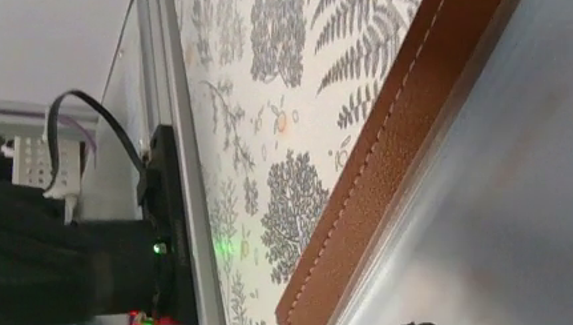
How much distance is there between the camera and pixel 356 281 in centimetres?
11.7

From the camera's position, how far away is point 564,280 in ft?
0.32

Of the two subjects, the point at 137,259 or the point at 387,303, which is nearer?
the point at 387,303

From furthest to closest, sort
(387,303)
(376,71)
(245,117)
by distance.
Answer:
(245,117)
(376,71)
(387,303)

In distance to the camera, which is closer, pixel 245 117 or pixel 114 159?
pixel 245 117

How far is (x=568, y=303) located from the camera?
0.10m

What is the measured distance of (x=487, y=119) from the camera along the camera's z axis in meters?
0.09

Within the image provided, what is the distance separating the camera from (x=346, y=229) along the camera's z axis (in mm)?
118

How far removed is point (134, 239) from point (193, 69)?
12.2 centimetres

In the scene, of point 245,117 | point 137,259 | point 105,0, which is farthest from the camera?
point 105,0

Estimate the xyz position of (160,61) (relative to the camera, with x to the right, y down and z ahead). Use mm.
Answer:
(-103, -82, 466)

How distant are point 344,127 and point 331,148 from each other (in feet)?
0.04

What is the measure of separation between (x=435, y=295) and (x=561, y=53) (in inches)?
1.93

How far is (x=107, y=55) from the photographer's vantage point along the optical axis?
64.7 centimetres

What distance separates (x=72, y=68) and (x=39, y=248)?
62.4 cm

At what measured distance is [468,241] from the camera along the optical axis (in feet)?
0.34

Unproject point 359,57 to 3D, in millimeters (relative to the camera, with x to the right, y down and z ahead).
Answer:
(27, -39, 212)

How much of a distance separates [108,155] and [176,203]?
0.960 feet

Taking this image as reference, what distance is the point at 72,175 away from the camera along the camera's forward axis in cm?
80.8

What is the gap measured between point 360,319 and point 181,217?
27.5cm

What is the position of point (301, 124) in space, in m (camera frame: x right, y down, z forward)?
(0.006, -0.017, 0.250)

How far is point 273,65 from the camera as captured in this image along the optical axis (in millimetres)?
280

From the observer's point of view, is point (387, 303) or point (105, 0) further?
point (105, 0)
